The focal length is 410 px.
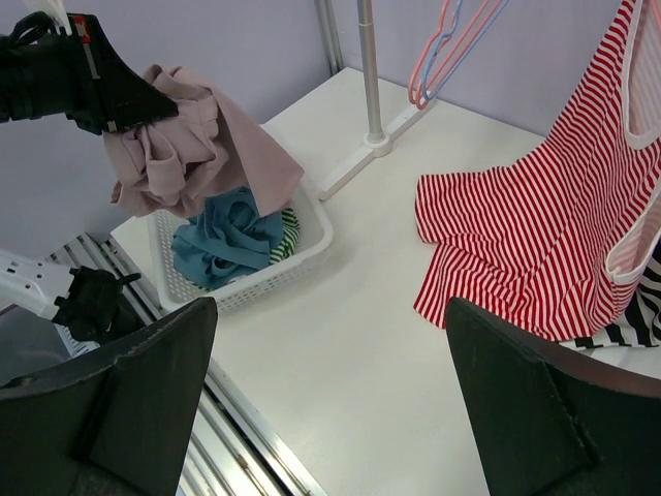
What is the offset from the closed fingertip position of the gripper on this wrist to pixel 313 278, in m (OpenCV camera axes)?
(-0.033, 0.023, 0.516)

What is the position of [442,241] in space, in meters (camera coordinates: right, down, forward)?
(0.175, -0.018, 0.655)

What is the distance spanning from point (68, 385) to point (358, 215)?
2.207ft

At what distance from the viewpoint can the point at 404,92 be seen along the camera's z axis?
935mm

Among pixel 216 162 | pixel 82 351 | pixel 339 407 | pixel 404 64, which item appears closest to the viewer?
pixel 216 162

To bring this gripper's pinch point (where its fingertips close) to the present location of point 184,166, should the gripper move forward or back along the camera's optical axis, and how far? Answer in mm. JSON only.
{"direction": "forward", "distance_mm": 303}

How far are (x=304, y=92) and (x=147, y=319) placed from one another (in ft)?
2.288

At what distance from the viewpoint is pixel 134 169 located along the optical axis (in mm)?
421

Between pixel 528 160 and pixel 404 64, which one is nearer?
pixel 528 160

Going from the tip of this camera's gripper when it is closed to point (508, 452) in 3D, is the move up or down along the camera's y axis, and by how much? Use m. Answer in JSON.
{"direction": "down", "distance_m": 0.029}

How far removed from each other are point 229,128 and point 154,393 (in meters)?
0.416

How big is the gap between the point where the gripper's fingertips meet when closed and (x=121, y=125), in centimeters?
35.1

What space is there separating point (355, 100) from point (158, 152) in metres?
0.623

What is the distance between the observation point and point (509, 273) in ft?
1.941

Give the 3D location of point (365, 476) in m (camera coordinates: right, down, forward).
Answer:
(0.036, 0.267, 0.477)

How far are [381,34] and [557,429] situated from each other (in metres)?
0.977

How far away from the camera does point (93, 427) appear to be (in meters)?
0.073

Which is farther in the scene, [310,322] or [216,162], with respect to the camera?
[310,322]

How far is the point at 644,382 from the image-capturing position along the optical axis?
7.1 cm

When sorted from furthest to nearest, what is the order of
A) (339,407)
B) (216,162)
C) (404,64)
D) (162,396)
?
(404,64) → (339,407) → (216,162) → (162,396)

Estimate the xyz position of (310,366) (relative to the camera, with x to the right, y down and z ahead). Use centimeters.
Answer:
(-3.5, 16.2, 57.5)

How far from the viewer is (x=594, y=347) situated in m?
0.496

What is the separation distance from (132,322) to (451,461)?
50.3cm

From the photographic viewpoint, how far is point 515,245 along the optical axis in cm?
62.0

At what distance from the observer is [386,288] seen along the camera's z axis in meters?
0.628

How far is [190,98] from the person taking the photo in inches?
17.35

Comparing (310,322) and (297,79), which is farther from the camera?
(297,79)
